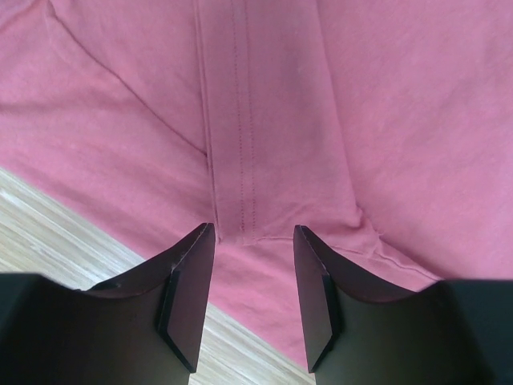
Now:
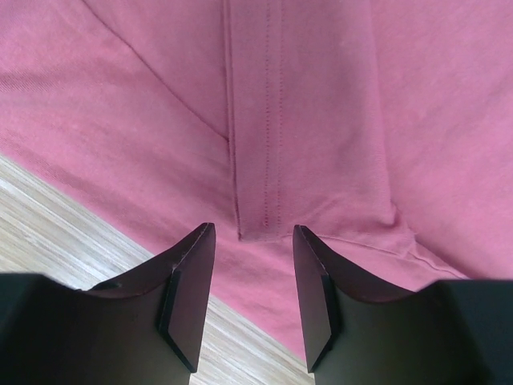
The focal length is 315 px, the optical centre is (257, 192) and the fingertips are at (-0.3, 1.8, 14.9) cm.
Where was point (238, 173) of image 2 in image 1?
[216, 183]
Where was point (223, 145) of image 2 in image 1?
[202, 159]
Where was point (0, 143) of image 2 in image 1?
[8, 162]
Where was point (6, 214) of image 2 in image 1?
[13, 225]
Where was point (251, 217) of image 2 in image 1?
[229, 222]
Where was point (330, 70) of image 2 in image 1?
[291, 92]
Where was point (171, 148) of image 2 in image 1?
[157, 163]
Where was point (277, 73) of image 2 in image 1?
[246, 95]
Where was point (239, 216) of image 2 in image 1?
[218, 222]
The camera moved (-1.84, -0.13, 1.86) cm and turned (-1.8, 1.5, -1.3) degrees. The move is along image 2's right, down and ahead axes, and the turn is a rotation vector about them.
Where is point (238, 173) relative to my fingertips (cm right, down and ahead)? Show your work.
Same point in image 1: (216, 183)
Lens distortion: small
Corrected for the turn = (216, 183) rotated by (1.8, -1.5, 1.3) degrees = (208, 172)
Parallax in x = 208 - 238 = -30 px
Pixels from centre = 208 - 257 = -49 px
Depth = (focal length * move right - pixels from centre * move ahead) / parallax = (315 * (-1.84) - (-49) * 1.86) / (-30) = (-579.6 - (-91.14)) / (-30) = -488.46 / (-30) = 16.3 cm
Right of the camera = (x - centre x) * depth / focal length = (238 - 257) * 16.3 / 315 = -1.0 cm
Down from the camera = (y - centre y) * depth / focal length = (173 - 192) * 16.3 / 315 = -1.0 cm
Offset = (right, down, depth) - fingertips = (-1.0, -1.0, 16.3) - (-0.3, 1.8, 14.9) = (-0.7, -2.8, 1.4) cm
Between the fingers? no
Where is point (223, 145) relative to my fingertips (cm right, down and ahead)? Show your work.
Same point in image 1: (202, 159)
Lens distortion: small
Corrected for the turn = (202, 159) rotated by (1.8, -1.5, 1.3) degrees = (194, 147)
Parallax in x = 194 - 223 = -29 px
Pixels from centre = 194 - 257 = -63 px
Depth = (focal length * move right - pixels from centre * move ahead) / parallax = (315 * (-1.84) - (-63) * 1.86) / (-29) = (-579.6 - (-117.18)) / (-29) = -462.42 / (-29) = 15.9 cm
Right of the camera = (x - centre x) * depth / focal length = (223 - 257) * 15.9 / 315 = -1.7 cm
Down from the camera = (y - centre y) * depth / focal length = (145 - 192) * 15.9 / 315 = -2.4 cm
Offset = (right, down, depth) - fingertips = (-1.7, -2.4, 15.9) - (-0.3, 1.8, 14.9) = (-1.4, -4.2, 1.0) cm
Between the fingers? no
